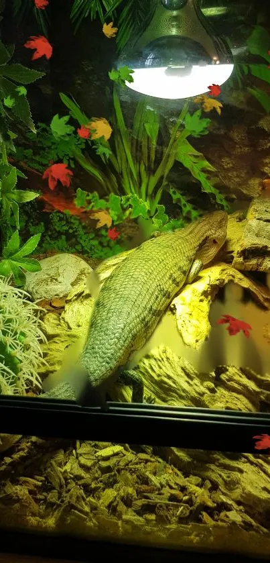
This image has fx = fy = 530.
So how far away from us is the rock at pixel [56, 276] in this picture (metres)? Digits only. 0.869
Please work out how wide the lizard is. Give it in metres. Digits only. 0.102
